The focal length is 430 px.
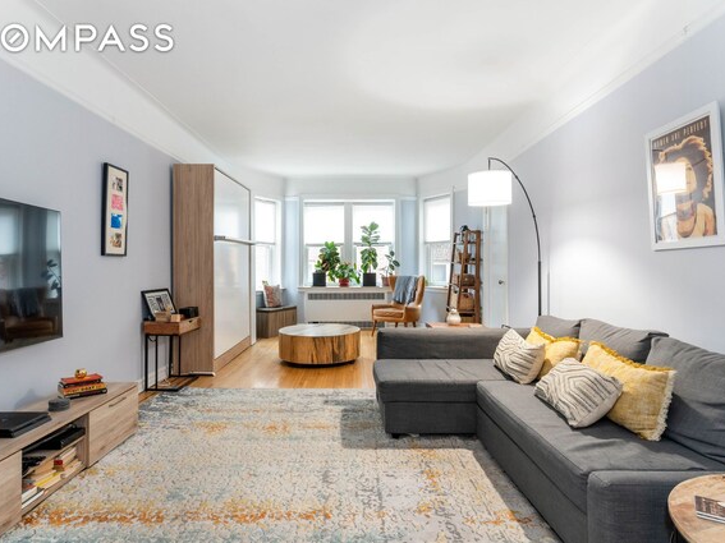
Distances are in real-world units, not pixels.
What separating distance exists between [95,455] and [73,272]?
4.13 feet

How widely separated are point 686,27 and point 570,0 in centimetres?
63

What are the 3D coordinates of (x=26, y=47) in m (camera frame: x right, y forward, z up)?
(-1.99, 2.50, 1.32)

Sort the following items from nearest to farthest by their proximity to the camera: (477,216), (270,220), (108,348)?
(108,348), (477,216), (270,220)

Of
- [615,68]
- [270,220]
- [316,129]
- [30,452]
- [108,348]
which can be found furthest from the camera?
[270,220]

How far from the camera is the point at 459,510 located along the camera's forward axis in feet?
6.60

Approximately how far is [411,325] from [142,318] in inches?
168

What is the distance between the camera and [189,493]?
7.04 feet

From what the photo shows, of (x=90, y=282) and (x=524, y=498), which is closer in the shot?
(x=524, y=498)

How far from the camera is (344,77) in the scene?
3.52 m

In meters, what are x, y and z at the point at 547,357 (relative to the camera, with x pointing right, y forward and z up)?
(1.16, 2.72, -0.54)

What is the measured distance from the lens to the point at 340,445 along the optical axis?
8.99 ft

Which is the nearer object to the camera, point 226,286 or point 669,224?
point 669,224

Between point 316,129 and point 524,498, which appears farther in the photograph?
point 316,129

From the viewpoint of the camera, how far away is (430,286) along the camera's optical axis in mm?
7172

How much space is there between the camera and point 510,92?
3877 millimetres

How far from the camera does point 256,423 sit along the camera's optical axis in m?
3.11

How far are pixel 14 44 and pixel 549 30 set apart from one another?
3253mm

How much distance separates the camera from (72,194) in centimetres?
295

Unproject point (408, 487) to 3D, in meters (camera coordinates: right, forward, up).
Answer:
(0.24, 2.21, -1.11)

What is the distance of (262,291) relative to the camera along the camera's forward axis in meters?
6.97

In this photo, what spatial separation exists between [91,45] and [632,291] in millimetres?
3976

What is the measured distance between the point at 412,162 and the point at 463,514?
17.1 ft
